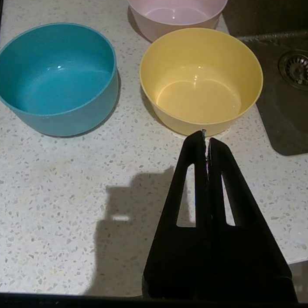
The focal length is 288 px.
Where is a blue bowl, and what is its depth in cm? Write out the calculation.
Pixel: (57, 76)
Edge pixels: (49, 24), (61, 137)
Apparent span = √((61 - 49)² + (137 - 24)²) = 114 px
True span ≈ 12.3 cm
Distance from the camera = focal length × true span / apparent span = 288 × 12.3 / 114 = 31.1 cm
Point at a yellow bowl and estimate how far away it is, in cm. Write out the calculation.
Pixel: (201, 79)
Edge pixels: (156, 115), (240, 42)
Apparent span = √((240 - 156)² + (115 - 42)²) = 111 px
True span ≈ 11.9 cm
Distance from the camera = focal length × true span / apparent span = 288 × 11.9 / 111 = 30.9 cm
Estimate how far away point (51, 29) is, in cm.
30.3
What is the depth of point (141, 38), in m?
0.368
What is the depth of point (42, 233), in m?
0.261
